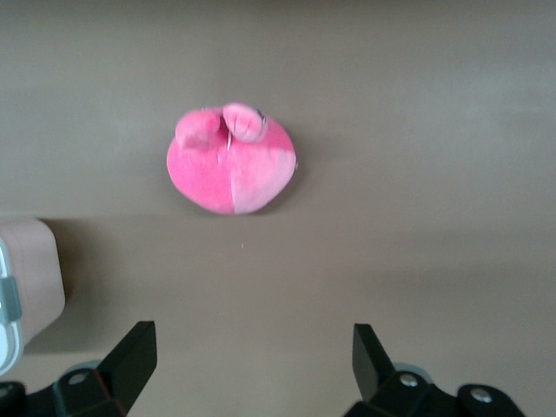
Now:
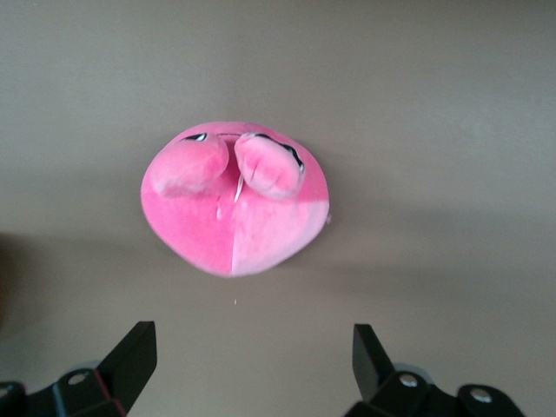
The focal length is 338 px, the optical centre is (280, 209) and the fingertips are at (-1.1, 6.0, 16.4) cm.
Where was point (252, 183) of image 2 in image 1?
[235, 132]
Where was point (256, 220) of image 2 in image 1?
[243, 160]
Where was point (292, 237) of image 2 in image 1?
[269, 174]
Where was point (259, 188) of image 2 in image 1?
[240, 134]
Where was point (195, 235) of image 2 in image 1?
[206, 178]
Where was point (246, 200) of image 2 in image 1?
[234, 148]
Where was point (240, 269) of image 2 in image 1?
[238, 198]
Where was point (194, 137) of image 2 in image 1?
[199, 109]
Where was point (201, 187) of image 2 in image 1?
[206, 137]
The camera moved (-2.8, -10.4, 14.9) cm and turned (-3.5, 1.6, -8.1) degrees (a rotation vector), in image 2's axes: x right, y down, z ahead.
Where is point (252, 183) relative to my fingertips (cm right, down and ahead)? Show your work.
In image 1: (235, 132)
Lens distortion: small
Without the rotation = (235, 132) rotated by (3.5, -1.6, 8.1) degrees = (238, 103)
Parallax in y = 103 - 183 = -80 px
Pixels from centre = 103 - 209 = -106 px
Depth = (focal length * move down - pixels from centre * move ahead) / parallax = (338 * (-10.4) - (-106) * 14.9) / (-80) = (-3515.2 - (-1579.4)) / (-80) = -1935.8 / (-80) = 24.2 cm
Right of the camera = (x - centre x) * depth / focal length = (252 - 280) * 24.2 / 338 = -2.0 cm
Down from the camera = (y - centre y) * depth / focal length = (183 - 209) * 24.2 / 338 = -1.9 cm
Offset = (right, down, depth) - fingertips = (-2.0, -1.9, 24.2) - (-1.1, 6.0, 16.4) = (-0.9, -7.9, 7.8) cm
Would closing now pinch that exact spot? no
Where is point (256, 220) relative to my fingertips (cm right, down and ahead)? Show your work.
In image 1: (243, 160)
Lens distortion: small
Without the rotation = (243, 160) rotated by (3.5, -1.6, 8.1) degrees = (242, 133)
Parallax in y = 133 - 220 = -87 px
Pixels from centre = 133 - 209 = -76 px
Depth = (focal length * move down - pixels from centre * move ahead) / parallax = (338 * (-10.4) - (-76) * 14.9) / (-87) = (-3515.2 - (-1132.4)) / (-87) = -2382.8 / (-87) = 27.4 cm
Right of the camera = (x - centre x) * depth / focal length = (256 - 280) * 27.4 / 338 = -1.9 cm
Down from the camera = (y - centre y) * depth / focal length = (220 - 209) * 27.4 / 338 = 0.9 cm
Offset = (right, down, depth) - fingertips = (-1.9, 0.9, 27.4) - (-1.1, 6.0, 16.4) = (-0.8, -5.1, 11.0) cm
Would closing now pinch that exact spot? no
